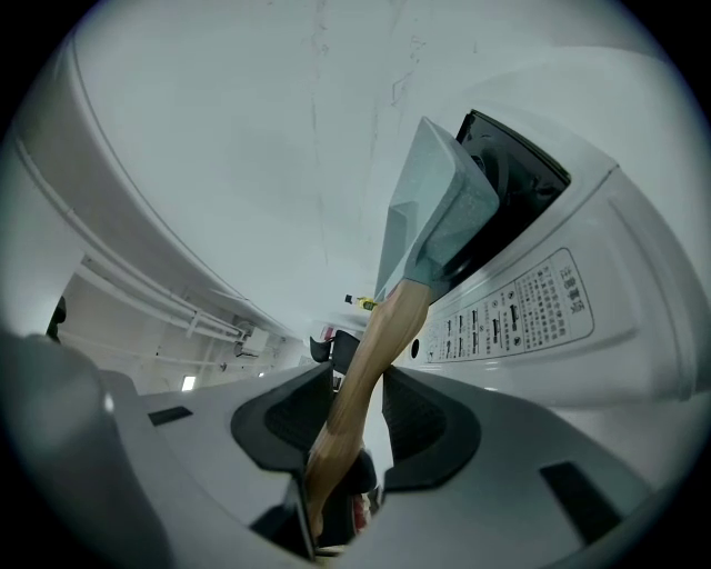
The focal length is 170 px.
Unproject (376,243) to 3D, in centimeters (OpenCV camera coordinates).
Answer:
(4.7, -12.3, 48.0)

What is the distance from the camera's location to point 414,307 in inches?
3.79

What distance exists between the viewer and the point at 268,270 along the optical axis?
2.769ft

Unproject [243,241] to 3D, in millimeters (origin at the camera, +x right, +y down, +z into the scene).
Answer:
(-513, -195, 638)

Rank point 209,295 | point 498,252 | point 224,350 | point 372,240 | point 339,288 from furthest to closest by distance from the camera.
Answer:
point 224,350 → point 209,295 → point 339,288 → point 372,240 → point 498,252

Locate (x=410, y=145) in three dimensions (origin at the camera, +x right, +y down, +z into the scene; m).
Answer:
(0.084, -0.236, 0.224)

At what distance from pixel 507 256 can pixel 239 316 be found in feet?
15.65

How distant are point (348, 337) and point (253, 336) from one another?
3.77 metres

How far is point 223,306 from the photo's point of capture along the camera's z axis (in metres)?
2.93

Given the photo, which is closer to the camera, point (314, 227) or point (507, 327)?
point (507, 327)

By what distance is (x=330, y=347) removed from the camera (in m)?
1.44

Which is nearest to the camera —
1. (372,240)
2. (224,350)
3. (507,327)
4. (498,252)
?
(507,327)

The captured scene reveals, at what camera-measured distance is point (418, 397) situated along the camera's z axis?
66 millimetres

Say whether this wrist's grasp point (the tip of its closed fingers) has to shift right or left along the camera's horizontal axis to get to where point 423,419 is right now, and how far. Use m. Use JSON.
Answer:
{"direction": "right", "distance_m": 0.036}

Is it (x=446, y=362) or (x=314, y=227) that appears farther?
(x=314, y=227)

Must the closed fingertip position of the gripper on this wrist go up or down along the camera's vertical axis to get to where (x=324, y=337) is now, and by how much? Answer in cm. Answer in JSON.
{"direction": "down", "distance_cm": 50.6}

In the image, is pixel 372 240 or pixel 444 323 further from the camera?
pixel 372 240

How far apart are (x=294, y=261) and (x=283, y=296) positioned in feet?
2.00

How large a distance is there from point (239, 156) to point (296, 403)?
1.617 ft

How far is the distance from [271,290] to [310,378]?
49.36 inches

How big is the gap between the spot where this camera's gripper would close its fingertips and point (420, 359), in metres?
0.11

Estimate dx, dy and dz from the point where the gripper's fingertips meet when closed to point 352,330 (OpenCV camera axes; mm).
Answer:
(-75, 459, 1757)

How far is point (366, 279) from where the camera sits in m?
0.70

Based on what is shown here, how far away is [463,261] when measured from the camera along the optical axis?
0.14 meters

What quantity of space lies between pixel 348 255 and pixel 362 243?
9.1 centimetres

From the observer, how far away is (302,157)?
0.28 m

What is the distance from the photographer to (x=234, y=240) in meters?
0.64
